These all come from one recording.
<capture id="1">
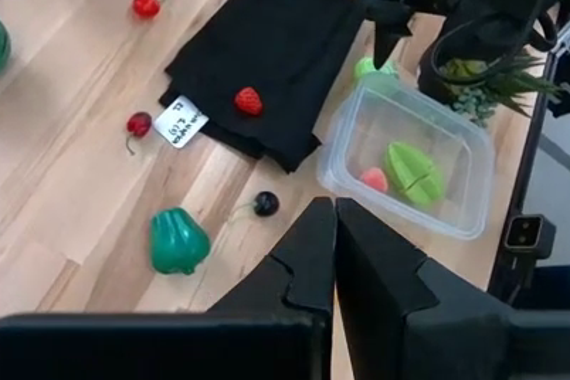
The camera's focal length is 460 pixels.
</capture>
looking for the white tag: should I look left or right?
left
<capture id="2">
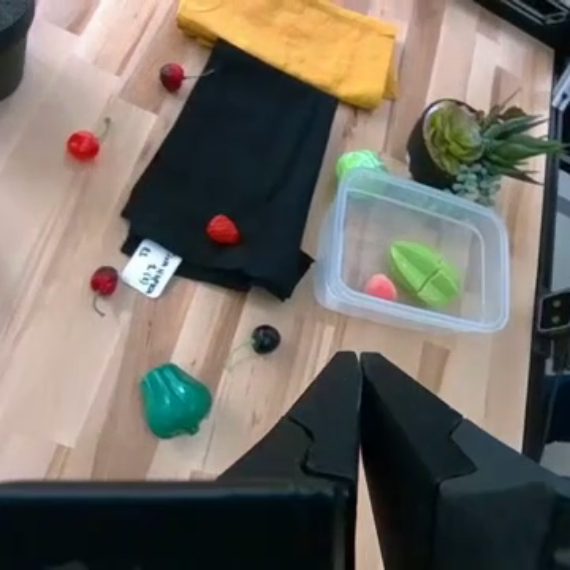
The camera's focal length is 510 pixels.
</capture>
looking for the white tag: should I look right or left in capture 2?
left
